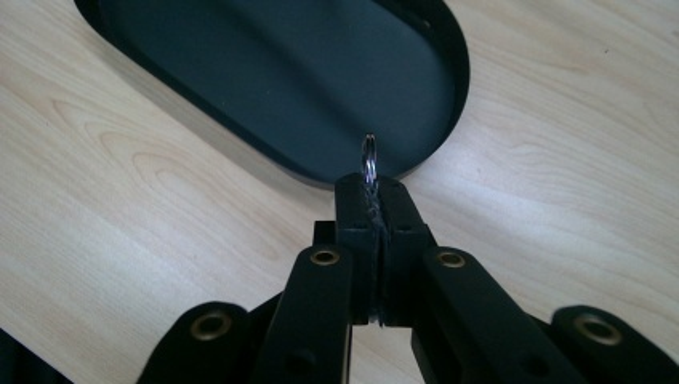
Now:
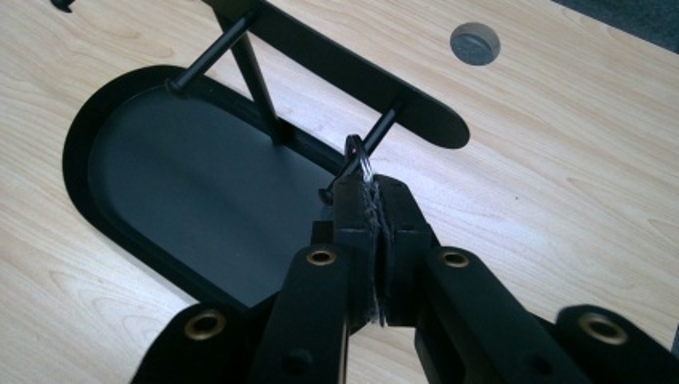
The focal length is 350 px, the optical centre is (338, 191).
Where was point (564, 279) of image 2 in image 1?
[658, 144]
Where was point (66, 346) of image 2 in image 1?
[69, 180]
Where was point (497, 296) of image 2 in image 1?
on the gripper
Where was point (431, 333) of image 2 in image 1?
on the gripper
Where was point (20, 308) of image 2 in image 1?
[20, 136]
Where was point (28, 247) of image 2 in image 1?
[29, 72]
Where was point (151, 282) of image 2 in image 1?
[166, 118]
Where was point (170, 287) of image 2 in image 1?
[188, 124]
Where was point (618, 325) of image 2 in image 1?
on the gripper
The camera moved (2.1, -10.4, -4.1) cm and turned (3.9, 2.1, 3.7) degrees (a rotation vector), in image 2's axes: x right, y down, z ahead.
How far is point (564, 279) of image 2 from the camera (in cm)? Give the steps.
Match in image 1: (658, 144)
Lens distortion: small
With the camera's turn undone = (658, 144) rotated by (-3.9, -2.1, -3.7) degrees = (630, 150)
Disparity in y = 150 - 279 = -129 px
Pixels from centre = 150 - 191 = -41 px
Depth = (focal length * move down - pixels from centre * move ahead) / disparity = (350 * (-10.4) - (-41) * (-4.1)) / (-129) = (-3640 - 168.1) / (-129) = -3808.1 / (-129) = 29.5 cm
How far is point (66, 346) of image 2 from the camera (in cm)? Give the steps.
Match in image 1: (69, 180)
Lens distortion: small
With the camera's turn undone = (69, 180) rotated by (-3.9, -2.1, -3.7) degrees = (48, 222)
Disparity in y = 222 - 346 = -124 px
Pixels from centre = 222 - 191 = 31 px
Depth = (focal length * move down - pixels from centre * move ahead) / disparity = (350 * (-10.4) - 31 * (-4.1)) / (-124) = (-3640 - (-127.1)) / (-124) = -3512.9 / (-124) = 28.3 cm
